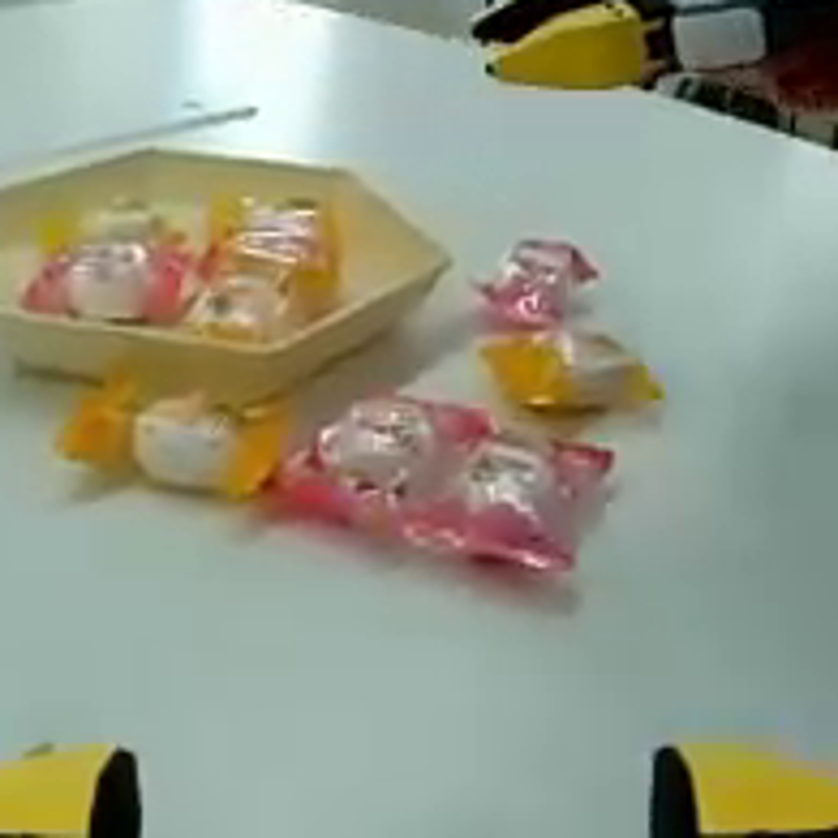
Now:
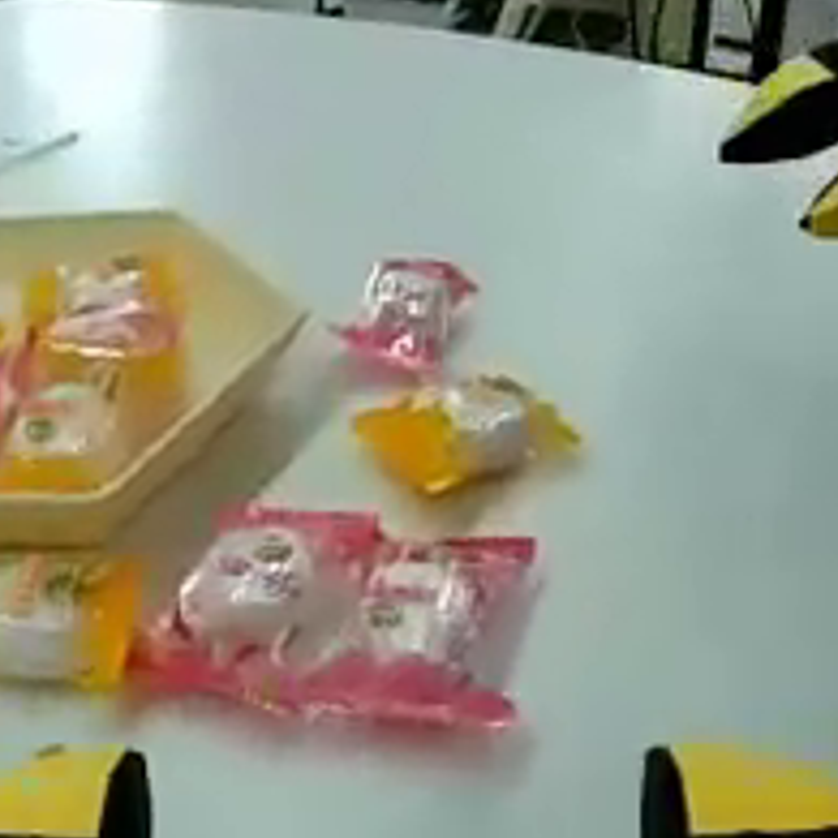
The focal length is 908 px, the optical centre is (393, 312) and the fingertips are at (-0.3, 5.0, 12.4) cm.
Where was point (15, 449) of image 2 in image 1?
[193, 319]
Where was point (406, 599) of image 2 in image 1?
[503, 464]
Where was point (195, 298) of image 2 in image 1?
[355, 239]
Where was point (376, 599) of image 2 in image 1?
[478, 461]
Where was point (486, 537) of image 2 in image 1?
[576, 444]
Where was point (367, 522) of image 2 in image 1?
[479, 417]
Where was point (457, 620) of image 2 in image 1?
[544, 487]
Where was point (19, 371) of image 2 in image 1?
[203, 265]
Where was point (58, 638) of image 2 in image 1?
[215, 447]
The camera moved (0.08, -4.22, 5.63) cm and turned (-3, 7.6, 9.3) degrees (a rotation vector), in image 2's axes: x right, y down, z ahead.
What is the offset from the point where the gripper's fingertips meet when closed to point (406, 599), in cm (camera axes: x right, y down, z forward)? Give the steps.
In image 1: (503, 464)
Lens distortion: small
With the camera's turn undone = (503, 464) rotated by (3, -7.6, -9.3) degrees = (401, 405)
Parallax in y = 405 − 599 = -194 px
Pixels from centre = 405 − 312 = 93 px
Depth = (focal length × move down − pixels from centre × move ahead) ÷ parallax = (908 × (-4.22) − 93 × 5.63) ÷ (-194) = (-3831.76 − 523.59) ÷ (-194) = -4355.35 ÷ (-194) = 22.5 cm
Right of the camera ≈ 0.3 cm
Down from the camera ≈ 7.3 cm
From the fingertips = (right, down, depth) − fingertips = (0.3, 7.3, 22.5) − (-0.3, 5.0, 12.4) = (0.6, 2.3, 10.1) cm
Between the fingers? no
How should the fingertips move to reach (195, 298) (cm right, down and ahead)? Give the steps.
In image 1: (355, 239)
Lens distortion: small
With the camera's turn undone = (355, 239) rotated by (3, -7.6, -9.3) degrees = (217, 207)
Parallax in y = 207 − 298 = -91 px
Pixels from centre = 207 − 312 = -105 px
Depth = (focal length × move down − pixels from centre × move ahead) ÷ parallax = (908 × (-4.22) − (-105) × 5.63) ÷ (-91) = (-3831.76 − (-591.15)) ÷ (-91) = -3240.61 ÷ (-91) = 35.6 cm
Right of the camera = (x − centre x) × depth ÷ focal length = (195 − 393) × 35.6 ÷ 908 = -7.8 cm
Down from the camera = (y − centre y) × depth ÷ focal length = (298 − 312) × 35.6 ÷ 908 = -0.5 cm
From the fingertips = (right, down, depth) − fingertips = (-7.8, -0.5, 35.6) − (-0.3, 5.0, 12.4) = (-7.5, -5.5, 23.2) cm
Between the fingers? no
